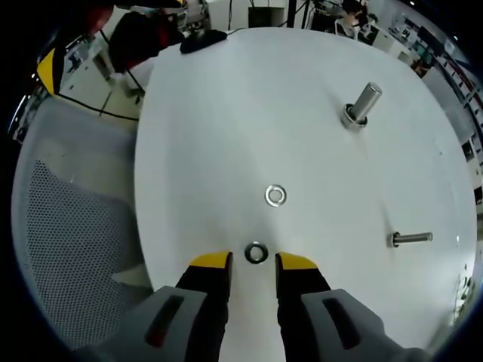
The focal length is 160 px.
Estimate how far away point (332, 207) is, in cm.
13.1
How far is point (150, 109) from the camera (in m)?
0.18
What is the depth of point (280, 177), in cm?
14.2
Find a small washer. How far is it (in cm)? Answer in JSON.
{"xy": [255, 260], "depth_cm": 12.1}
